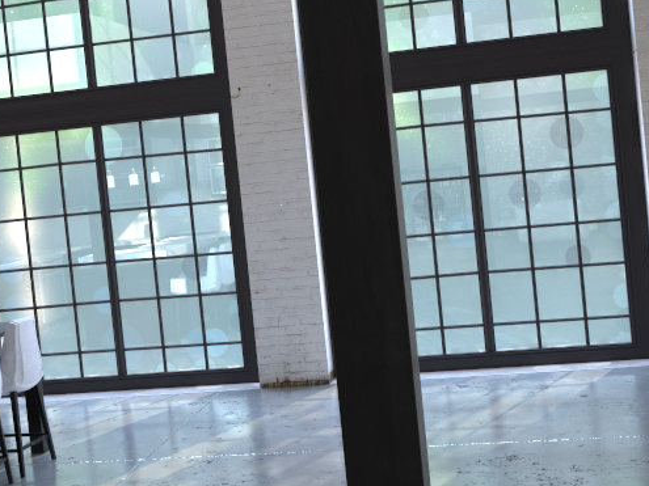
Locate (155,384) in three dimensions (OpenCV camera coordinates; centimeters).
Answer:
(-139, 116, 953)

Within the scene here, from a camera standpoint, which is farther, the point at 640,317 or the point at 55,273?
the point at 55,273

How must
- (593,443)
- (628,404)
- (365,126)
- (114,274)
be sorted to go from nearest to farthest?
(365,126) → (593,443) → (628,404) → (114,274)

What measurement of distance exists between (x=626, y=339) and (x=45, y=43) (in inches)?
205

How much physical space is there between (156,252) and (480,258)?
2.61m

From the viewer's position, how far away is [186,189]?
9415 millimetres

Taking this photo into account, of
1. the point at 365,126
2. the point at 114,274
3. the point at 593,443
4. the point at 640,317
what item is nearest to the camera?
the point at 365,126

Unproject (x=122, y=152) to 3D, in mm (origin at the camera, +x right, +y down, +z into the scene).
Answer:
(-1663, -745, 9474)

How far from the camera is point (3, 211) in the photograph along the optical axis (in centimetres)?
967

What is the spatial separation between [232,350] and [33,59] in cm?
293

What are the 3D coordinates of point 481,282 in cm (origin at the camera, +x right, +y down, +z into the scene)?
(121, 30, 910)

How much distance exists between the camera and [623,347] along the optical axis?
896 centimetres

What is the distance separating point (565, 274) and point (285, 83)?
2599 mm

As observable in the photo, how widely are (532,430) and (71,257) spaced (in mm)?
4327

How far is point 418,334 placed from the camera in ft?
30.3

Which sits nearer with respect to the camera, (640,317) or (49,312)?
(640,317)

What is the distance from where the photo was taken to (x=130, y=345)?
9602 mm

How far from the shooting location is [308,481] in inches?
251

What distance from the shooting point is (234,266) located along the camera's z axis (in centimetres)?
936

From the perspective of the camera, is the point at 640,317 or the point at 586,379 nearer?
the point at 586,379

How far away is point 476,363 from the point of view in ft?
29.9

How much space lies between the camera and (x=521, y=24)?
8.92 metres

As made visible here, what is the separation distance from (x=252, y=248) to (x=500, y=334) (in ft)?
6.68
